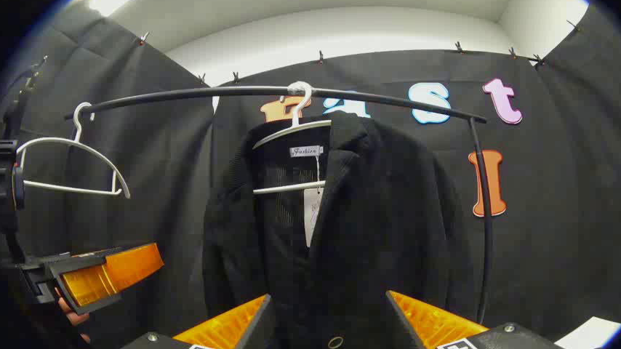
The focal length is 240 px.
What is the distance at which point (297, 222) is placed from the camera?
0.34 metres

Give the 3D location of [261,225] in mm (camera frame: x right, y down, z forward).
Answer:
(-80, 92, 364)

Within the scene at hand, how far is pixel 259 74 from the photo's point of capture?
1.30 metres

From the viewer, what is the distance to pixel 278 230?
35.2 cm

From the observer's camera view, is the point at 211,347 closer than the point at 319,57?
Yes

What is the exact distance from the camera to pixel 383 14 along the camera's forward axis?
1397 millimetres

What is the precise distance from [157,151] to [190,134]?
253mm

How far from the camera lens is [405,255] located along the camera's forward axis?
0.24 meters

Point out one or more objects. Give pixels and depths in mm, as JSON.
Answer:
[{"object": "hanging black jacket", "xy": [366, 248], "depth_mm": 254}]

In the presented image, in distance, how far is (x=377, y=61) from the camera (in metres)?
1.06

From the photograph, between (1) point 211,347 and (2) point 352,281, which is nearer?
(1) point 211,347

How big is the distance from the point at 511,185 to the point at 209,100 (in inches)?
66.60

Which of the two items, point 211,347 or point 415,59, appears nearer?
point 211,347

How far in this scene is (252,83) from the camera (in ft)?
4.26

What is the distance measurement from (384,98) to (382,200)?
26.0cm

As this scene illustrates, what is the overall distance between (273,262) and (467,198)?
848 millimetres

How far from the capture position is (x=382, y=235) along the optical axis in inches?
10.15

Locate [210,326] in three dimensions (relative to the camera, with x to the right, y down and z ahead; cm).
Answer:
(-5.4, 8.9, 8.9)
